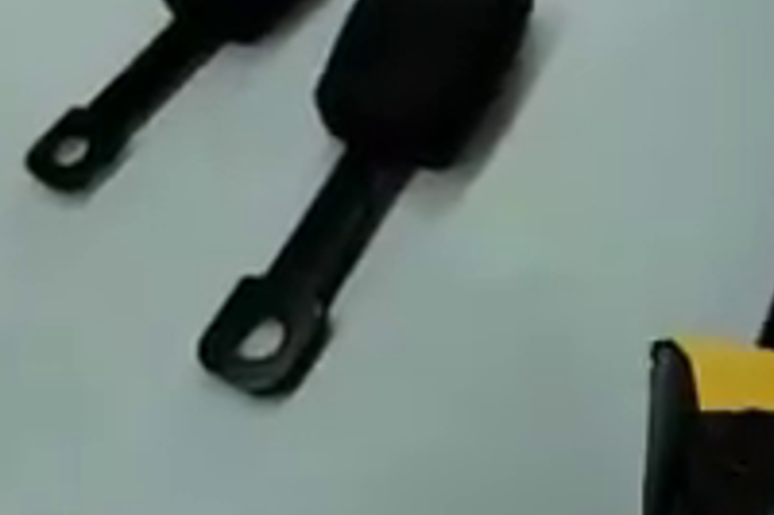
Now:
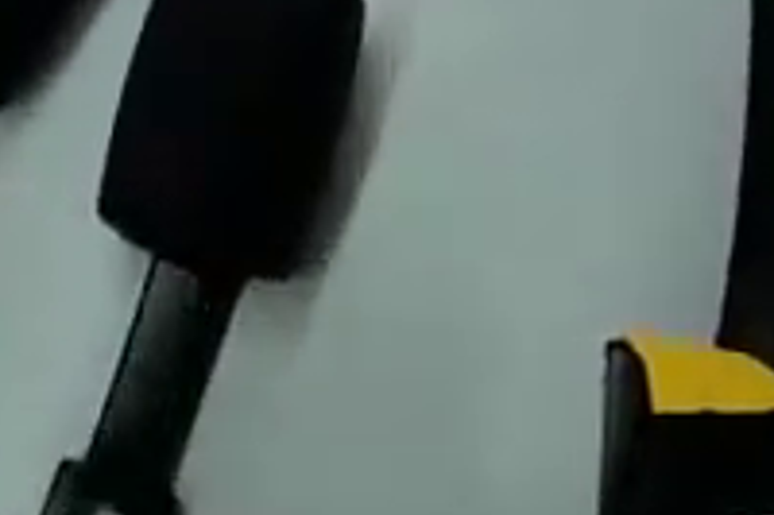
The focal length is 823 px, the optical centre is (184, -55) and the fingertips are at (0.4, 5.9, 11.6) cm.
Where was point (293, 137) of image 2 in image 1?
[468, 65]
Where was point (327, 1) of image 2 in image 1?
out of view
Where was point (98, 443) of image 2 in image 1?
[276, 269]
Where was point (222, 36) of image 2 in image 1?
out of view
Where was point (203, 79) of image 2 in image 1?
[404, 20]
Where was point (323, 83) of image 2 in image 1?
[497, 31]
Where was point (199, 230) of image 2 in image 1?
[386, 127]
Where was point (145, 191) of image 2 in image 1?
[348, 94]
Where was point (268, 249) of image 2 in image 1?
[438, 145]
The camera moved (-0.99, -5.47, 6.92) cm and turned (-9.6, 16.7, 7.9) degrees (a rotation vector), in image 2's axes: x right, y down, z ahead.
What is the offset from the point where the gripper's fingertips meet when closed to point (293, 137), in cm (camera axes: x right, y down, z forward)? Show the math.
Same point in image 1: (468, 65)
Lens distortion: small
Corrected for the turn = (468, 65) rotated by (9.6, -16.7, -7.9) degrees = (220, -99)
Disparity in y = -99 - 137 = -236 px
Pixels from centre = -99 - (-55) = -44 px
Depth = (focal length * move down - pixels from centre * move ahead) / disparity = (823 * (-5.47) - (-44) * 6.92) / (-236) = (-4501.81 - (-304.48)) / (-236) = -4197.33 / (-236) = 17.8 cm
Right of the camera: about 2.4 cm
Down from the camera: about 4.3 cm
From the fingertips = (right, down, depth) - fingertips = (2.4, 4.3, 17.8) - (0.4, 5.9, 11.6) = (2.0, -1.6, 6.2) cm
Between the fingers? no
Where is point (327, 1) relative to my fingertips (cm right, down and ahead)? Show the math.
Same point in image 1: out of view, so can't triangulate
Estimated depth: about 18.7 cm
Right of the camera = (x - centre x) * depth / focal length = (327 - 184) * 18.7 / 823 = 3.2 cm
Down from the camera = (y - centre y) * depth / focal length = (1 - (-55)) * 18.7 / 823 = 1.3 cm
From the fingertips = (right, down, depth) - fingertips = (3.2, 1.3, 18.7) - (0.4, 5.9, 11.6) = (2.8, -4.6, 7.1) cm
Between the fingers? no
